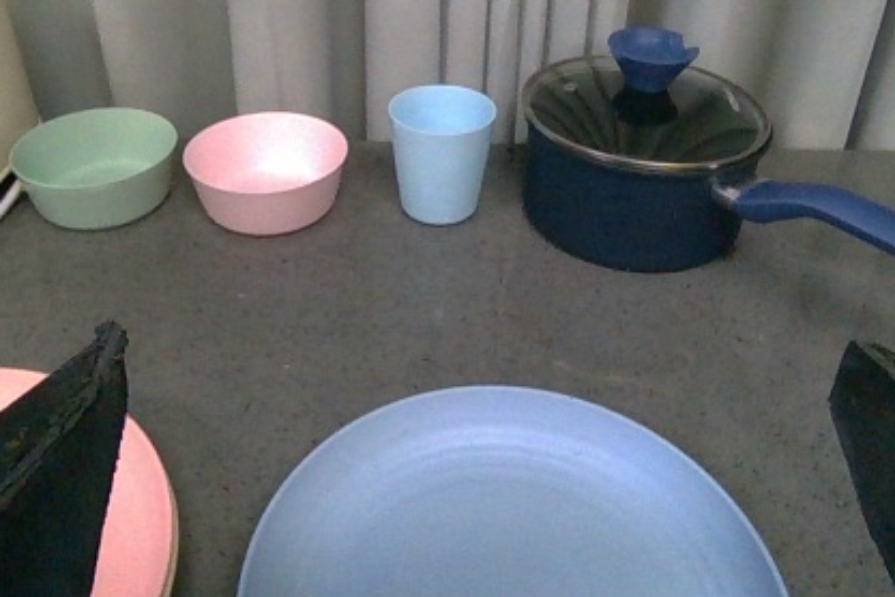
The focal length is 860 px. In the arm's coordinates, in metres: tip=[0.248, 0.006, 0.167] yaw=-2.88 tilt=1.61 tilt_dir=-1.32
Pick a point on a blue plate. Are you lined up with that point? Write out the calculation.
Blue plate: at (511, 537)
Spot straight below the gripper: below the picture
Gap right in the picture ≈ 0.034 m
Gap up in the picture ≈ 0.190 m
Picture right, in the arm's axes = (cos(yaw), sin(yaw)) = (cos(-2.88), sin(-2.88)) = (-0.966, -0.259)
Picture up, in the arm's axes = (-sin(yaw), cos(yaw)) = (0.259, -0.966)
Move = gap right × picture right + gap up × picture up = 0.034 × (-0.966, -0.259) + 0.190 × (0.259, -0.966) = (0.016, -0.192) m
Goal = tip + move = (0.248, 0.006) + (0.016, -0.192) = (0.264, -0.186) m
Distance to move = √(0.016² + (-0.192)²) = 0.193 m
Lined up (within 0.02 m)? 0.193 ≥ 0.02, so no
